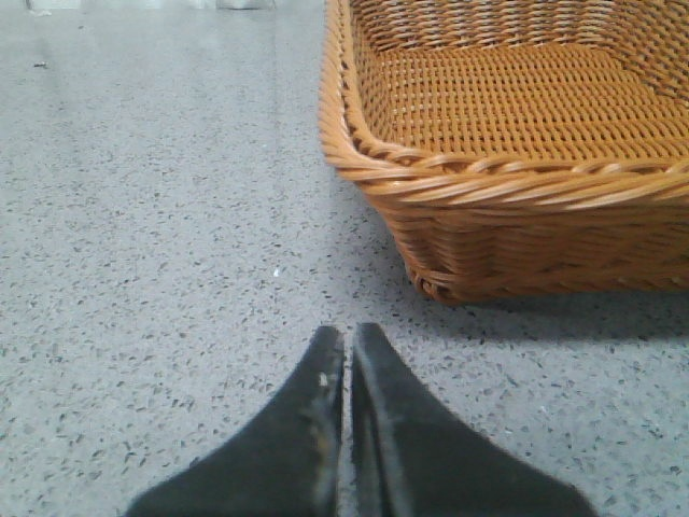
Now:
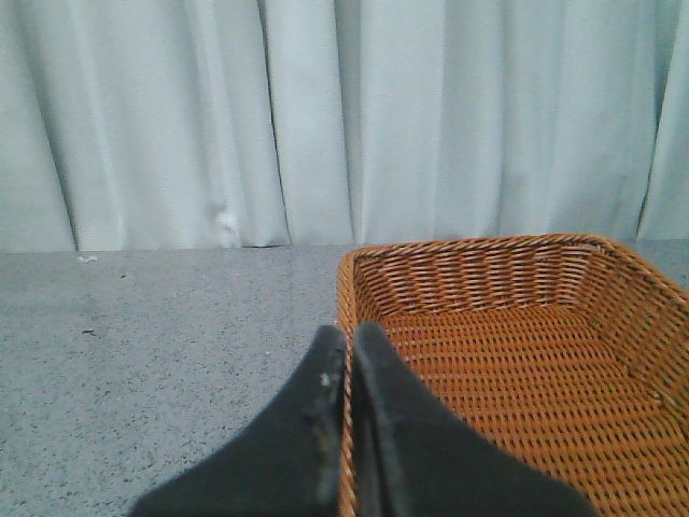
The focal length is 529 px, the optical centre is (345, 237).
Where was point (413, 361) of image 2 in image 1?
[412, 85]
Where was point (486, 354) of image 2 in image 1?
[494, 79]
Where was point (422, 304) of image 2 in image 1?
[424, 40]
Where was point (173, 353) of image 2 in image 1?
[138, 84]
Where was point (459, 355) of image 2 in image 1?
[464, 80]
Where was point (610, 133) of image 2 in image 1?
out of view
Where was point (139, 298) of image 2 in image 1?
[98, 44]
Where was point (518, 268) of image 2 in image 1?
[537, 1]
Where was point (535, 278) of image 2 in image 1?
[556, 13]
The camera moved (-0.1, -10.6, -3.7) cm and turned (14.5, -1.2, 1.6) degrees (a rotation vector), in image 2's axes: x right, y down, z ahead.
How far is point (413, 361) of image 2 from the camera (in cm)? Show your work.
Match in image 1: (412, 85)
Lens distortion: small
With the camera's turn undone = (412, 85) rotated by (-14.5, 1.2, -1.6) degrees = (418, 221)
Shift in y = 221 - 361 = -140 px
Pixels from centre = 221 - 237 = -16 px
Depth = (focal length * move down - pixels from centre * move ahead) / shift = (529 * (-10.6) - (-16) * (-3.7)) / (-140) = (-5607.4 - 59.2) / (-140) = -5666.6 / (-140) = 40.5 cm
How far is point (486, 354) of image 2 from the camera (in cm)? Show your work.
Match in image 1: (494, 79)
Lens distortion: small
With the camera's turn undone = (494, 79) rotated by (-14.5, 1.2, -1.6) degrees = (497, 213)
Shift in y = 213 - 354 = -141 px
Pixels from centre = 213 - 237 = -24 px
Depth = (focal length * move down - pixels from centre * move ahead) / shift = (529 * (-10.6) - (-24) * (-3.7)) / (-141) = (-5607.4 - 88.8) / (-141) = -5696.2 / (-141) = 40.4 cm
